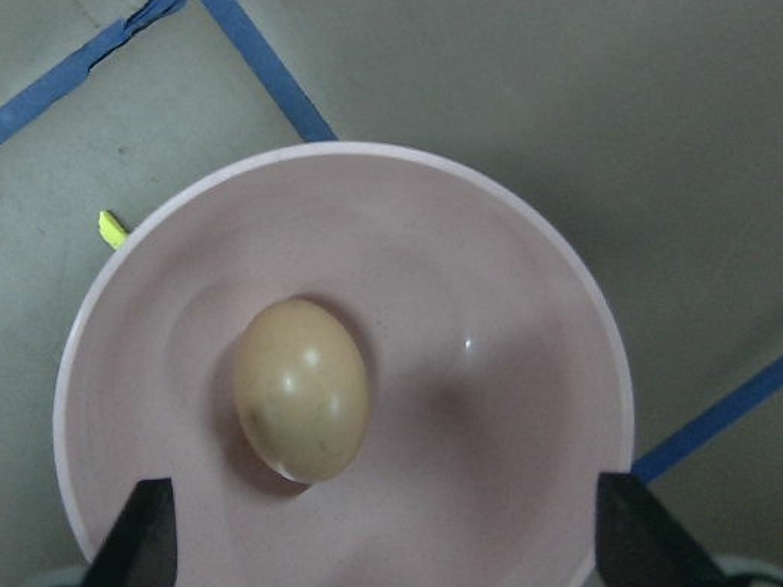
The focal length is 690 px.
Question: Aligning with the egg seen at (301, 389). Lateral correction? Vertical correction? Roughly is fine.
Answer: Correction is 21 millimetres left and 9 millimetres up.

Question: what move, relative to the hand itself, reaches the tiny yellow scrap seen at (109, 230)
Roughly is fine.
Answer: The tiny yellow scrap seen at (109, 230) is 89 millimetres left, 54 millimetres up and 86 millimetres forward.

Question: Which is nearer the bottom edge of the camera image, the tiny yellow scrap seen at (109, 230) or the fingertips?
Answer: The fingertips are nearer the bottom of the camera image than the tiny yellow scrap seen at (109, 230).

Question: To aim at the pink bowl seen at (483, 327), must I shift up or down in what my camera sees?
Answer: Should be up.

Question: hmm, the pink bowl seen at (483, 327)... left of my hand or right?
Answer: Easy: right.

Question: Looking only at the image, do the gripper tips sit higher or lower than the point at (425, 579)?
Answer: The gripper tips are higher in the image.

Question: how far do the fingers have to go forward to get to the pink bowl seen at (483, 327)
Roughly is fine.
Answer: Estimated 66 millimetres.

